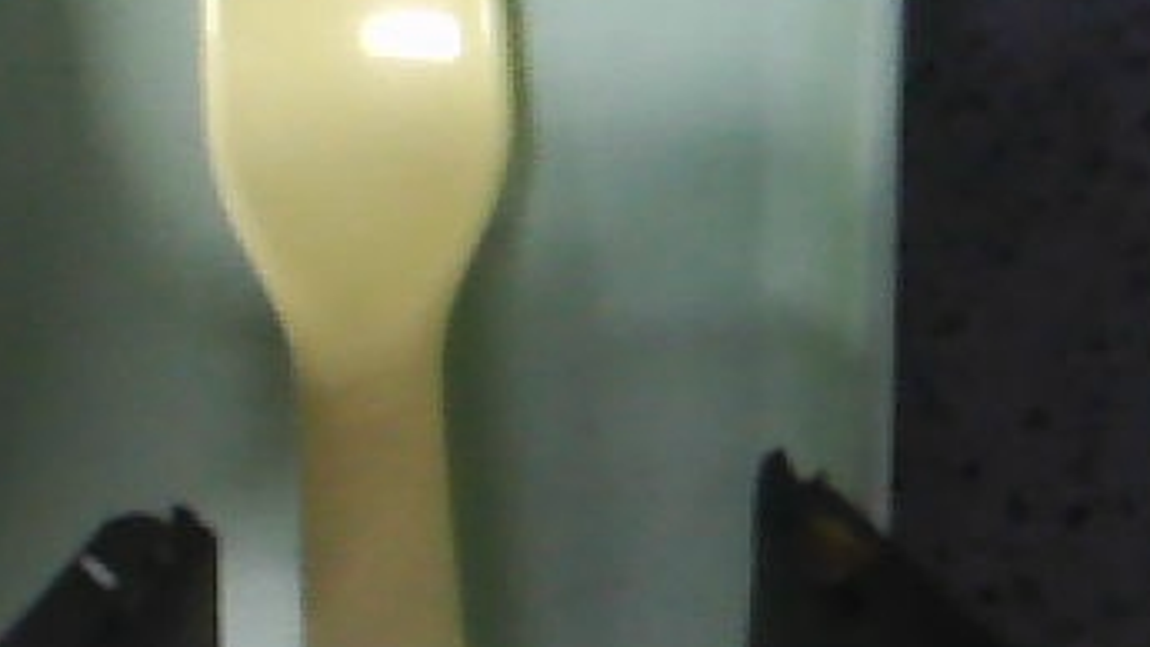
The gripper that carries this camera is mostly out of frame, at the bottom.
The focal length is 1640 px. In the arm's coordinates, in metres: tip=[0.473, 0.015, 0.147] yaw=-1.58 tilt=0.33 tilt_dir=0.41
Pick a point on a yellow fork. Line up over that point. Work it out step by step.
Yellow fork: at (355, 35)
Spot straight below the gripper: (524, 524)
Offset right in the image: about -0.012 m
Offset up in the image: about 0.042 m
Image right, in the arm's axes = (cos(yaw), sin(yaw)) = (cos(-1.58), sin(-1.58)) = (-0.009, -1.000)
Image up, in the arm's axes = (-sin(yaw), cos(yaw)) = (1.000, -0.009)
Move = offset right * image right + offset up * image up = -0.012 * (-0.009, -1.000) + 0.042 * (1.000, -0.009) = (0.042, 0.012) m
New position = tip + move = (0.473, 0.015) + (0.042, 0.012) = (0.515, 0.027) m
Distance to move = sqrt(0.042^2 + 0.012^2) = 0.044 m
Already lined up (within 0.02 m)? 0.044 >= 0.02, so no
